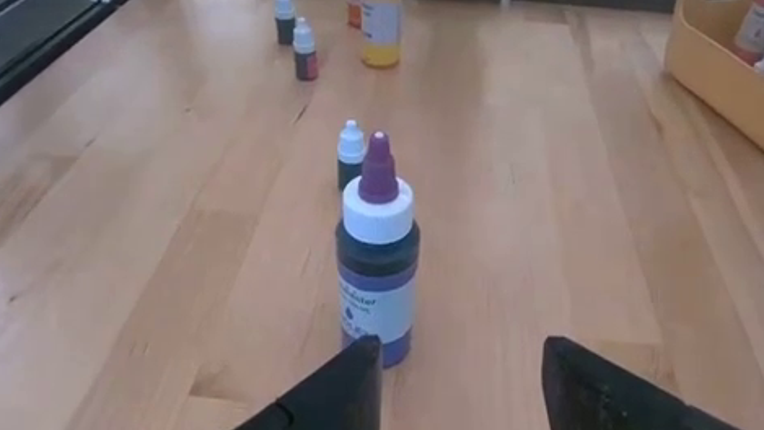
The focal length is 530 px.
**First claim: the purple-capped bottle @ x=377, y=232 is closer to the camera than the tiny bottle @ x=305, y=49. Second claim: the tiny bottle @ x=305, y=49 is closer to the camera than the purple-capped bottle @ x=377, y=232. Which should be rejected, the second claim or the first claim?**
the second claim

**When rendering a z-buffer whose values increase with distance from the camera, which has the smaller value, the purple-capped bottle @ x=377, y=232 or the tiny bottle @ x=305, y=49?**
the purple-capped bottle

